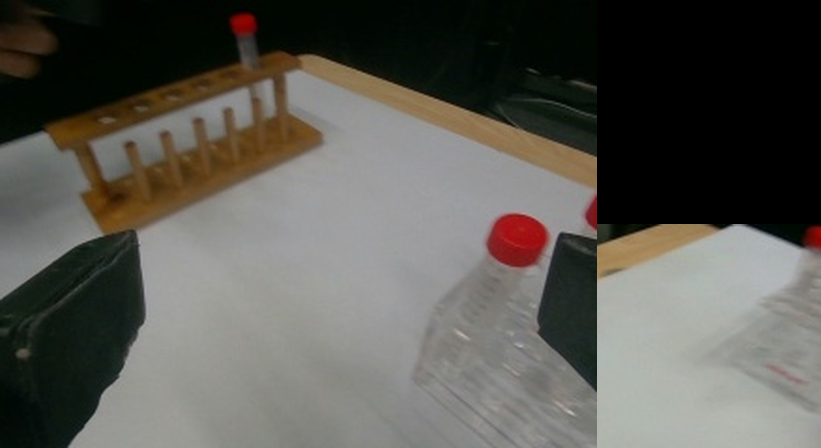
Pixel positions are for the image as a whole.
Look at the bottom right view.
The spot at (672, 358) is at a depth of 0.398 m.
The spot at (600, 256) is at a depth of 0.577 m.
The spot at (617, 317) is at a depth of 0.434 m.
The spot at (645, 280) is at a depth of 0.510 m.
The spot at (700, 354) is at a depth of 0.414 m.
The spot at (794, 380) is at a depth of 0.390 m.
